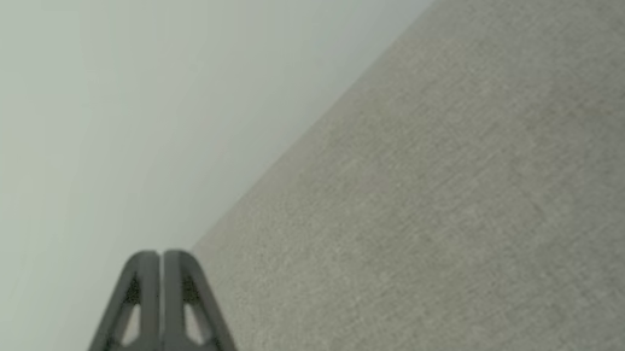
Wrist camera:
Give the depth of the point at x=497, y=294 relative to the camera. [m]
I'd estimate 0.245 m.
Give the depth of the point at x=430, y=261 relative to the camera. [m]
I'd estimate 0.281 m.
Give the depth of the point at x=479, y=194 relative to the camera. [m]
I'd estimate 0.285 m.
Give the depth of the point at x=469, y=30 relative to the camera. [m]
I'd estimate 0.376 m.
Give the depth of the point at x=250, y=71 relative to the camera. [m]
I'd estimate 0.641 m.
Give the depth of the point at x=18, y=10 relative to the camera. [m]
I'd estimate 0.572 m.
